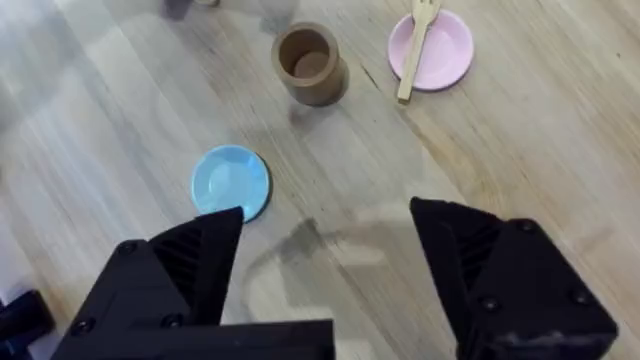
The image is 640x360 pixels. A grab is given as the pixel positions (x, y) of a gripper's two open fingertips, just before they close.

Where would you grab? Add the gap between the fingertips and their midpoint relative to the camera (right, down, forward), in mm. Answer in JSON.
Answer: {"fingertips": [[271, 84], [349, 51]], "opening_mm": 79, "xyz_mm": [-13, -99, 339]}

